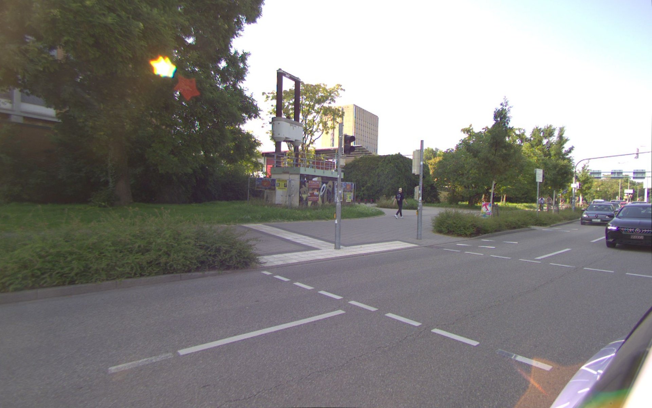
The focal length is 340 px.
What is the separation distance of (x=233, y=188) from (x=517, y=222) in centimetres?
2003

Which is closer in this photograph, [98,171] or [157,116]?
[157,116]

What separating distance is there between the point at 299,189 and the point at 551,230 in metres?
13.3

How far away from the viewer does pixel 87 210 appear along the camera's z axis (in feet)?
48.5

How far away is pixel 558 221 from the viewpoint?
2145 centimetres

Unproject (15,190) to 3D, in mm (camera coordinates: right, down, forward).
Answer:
(-16132, -484, 17733)

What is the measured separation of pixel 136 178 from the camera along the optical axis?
66.6ft

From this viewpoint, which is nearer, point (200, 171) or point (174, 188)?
point (174, 188)

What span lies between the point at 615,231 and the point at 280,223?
1176 centimetres

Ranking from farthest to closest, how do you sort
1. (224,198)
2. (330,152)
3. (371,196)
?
(330,152), (371,196), (224,198)

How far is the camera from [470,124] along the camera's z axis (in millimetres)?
51561

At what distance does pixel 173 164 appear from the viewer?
13.2m

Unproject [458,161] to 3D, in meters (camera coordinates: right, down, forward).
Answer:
(13.76, -3.72, 33.80)

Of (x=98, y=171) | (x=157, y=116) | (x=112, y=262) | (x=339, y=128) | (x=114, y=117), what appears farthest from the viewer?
(x=98, y=171)

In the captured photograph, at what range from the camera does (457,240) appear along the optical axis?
12.0m

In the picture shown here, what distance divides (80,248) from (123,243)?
65 cm

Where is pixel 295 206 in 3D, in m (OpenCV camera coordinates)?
(-1.48, 0.33, 19.23)

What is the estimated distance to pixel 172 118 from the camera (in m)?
12.5

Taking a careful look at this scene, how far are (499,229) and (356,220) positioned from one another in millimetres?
6492

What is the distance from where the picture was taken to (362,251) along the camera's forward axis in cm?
934

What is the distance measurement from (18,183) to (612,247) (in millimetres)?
26781

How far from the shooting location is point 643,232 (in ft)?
33.5

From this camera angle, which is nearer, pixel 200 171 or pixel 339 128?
pixel 339 128
